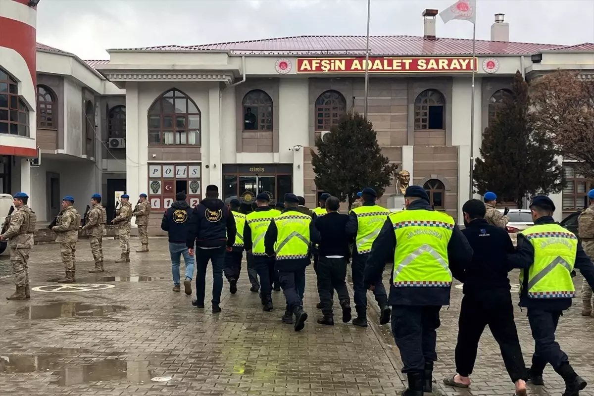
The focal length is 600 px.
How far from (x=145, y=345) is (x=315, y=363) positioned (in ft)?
6.96

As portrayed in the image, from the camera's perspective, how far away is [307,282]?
1300cm

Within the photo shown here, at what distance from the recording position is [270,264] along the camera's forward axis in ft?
34.3

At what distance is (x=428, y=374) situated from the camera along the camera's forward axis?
5.64 m

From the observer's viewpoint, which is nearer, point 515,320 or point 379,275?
point 379,275

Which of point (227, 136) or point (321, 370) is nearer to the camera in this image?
point (321, 370)

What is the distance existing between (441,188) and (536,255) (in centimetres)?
2558

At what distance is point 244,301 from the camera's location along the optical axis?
34.4 ft

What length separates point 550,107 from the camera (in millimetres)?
21562

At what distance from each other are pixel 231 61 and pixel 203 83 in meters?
1.81

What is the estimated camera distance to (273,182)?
1222 inches

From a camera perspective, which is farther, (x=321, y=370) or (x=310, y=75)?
(x=310, y=75)

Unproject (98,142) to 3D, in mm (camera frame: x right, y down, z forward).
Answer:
(-11907, -3307, 36094)

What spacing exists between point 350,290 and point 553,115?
1337 cm

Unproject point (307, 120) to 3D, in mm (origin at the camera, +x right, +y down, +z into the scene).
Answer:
(514, -3949, 30516)

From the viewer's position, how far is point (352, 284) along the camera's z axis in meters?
13.0

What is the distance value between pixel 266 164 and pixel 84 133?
11230 mm

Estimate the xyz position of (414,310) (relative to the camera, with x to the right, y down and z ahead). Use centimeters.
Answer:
(103, 99, 530)

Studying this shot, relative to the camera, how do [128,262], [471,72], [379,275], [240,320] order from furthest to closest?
[471,72] > [128,262] > [240,320] > [379,275]

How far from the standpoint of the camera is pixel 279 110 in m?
30.5

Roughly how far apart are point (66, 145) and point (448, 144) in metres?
19.7

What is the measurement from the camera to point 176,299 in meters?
10.6

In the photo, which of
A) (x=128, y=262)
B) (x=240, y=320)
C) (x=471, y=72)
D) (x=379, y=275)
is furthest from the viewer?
(x=471, y=72)
